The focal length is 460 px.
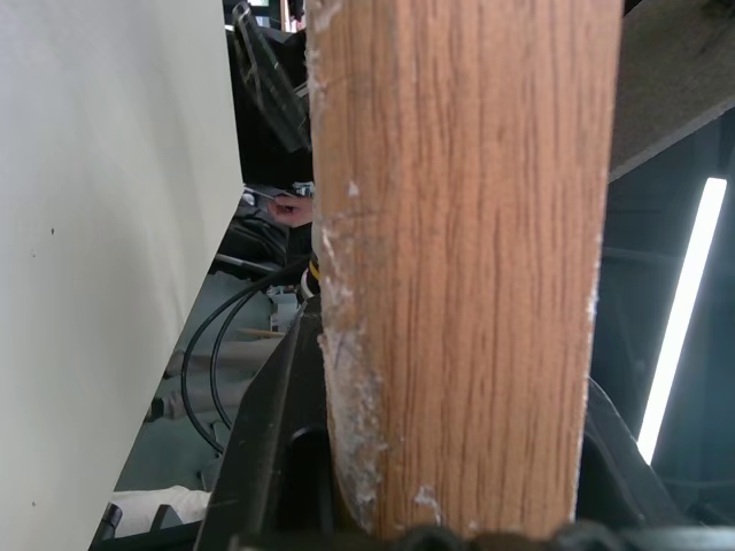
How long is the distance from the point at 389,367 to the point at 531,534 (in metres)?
0.031

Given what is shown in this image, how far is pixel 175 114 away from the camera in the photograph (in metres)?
0.367

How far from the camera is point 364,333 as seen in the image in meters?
0.053

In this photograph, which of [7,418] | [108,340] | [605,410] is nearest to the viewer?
[605,410]

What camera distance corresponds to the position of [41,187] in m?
0.202

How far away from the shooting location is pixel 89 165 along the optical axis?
24.1 cm

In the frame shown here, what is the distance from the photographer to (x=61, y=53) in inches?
8.58

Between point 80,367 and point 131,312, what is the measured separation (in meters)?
0.061

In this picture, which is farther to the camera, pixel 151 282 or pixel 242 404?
pixel 151 282

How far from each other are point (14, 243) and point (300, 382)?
7.25 inches

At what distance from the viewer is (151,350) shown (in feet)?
1.010

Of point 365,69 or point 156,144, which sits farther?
point 156,144

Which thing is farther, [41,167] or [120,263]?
[120,263]

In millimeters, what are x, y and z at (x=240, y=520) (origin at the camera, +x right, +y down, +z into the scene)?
(-16, 30, 55)

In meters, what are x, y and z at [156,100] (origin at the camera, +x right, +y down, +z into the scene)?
(-0.155, -0.131, 0.331)

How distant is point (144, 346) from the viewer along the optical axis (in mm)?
296

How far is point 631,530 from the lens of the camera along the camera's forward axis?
52mm

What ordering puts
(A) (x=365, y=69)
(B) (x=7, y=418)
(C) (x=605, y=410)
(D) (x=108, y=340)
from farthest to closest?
1. (D) (x=108, y=340)
2. (B) (x=7, y=418)
3. (C) (x=605, y=410)
4. (A) (x=365, y=69)

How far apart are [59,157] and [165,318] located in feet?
0.482

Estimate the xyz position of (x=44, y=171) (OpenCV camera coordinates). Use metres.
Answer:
(-0.148, -0.048, 0.204)

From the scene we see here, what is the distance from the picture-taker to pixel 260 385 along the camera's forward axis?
6.7 cm

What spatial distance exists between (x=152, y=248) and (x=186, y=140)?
12.4 centimetres

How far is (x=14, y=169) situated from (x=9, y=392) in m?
0.091
